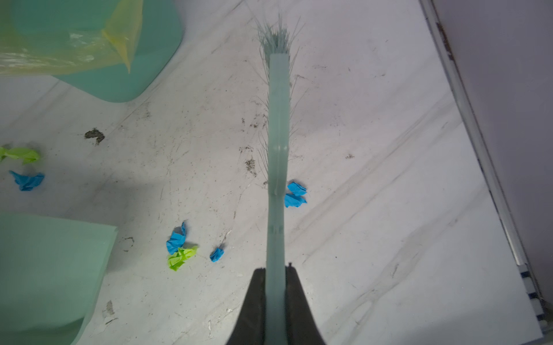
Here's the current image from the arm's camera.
How much distance separates the camera from the paper scraps @ (x=181, y=252)? Give it in millimetres. 278
If I'm looking through this camera, how far away is point (x=361, y=199)? Give it in millimetres. 297
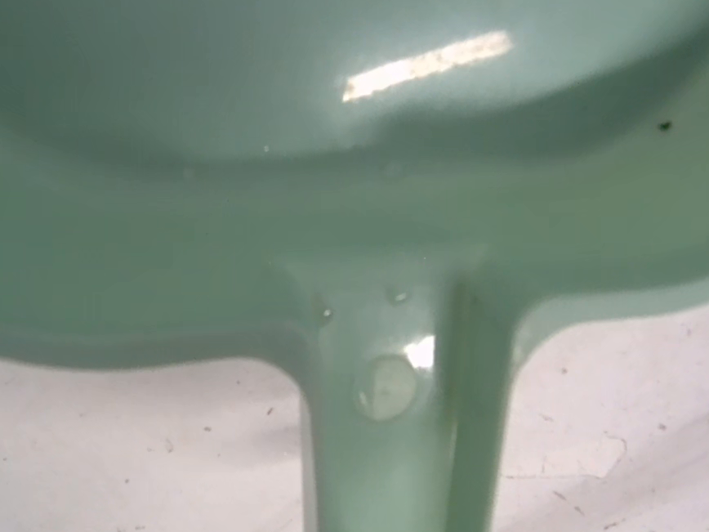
How much distance separates the camera from point (x=304, y=148)? Give it in millimetres. 91
If I'm looking through this camera, how far away is the mint-green dustpan @ (x=234, y=78)? Give it in millimetres. 85
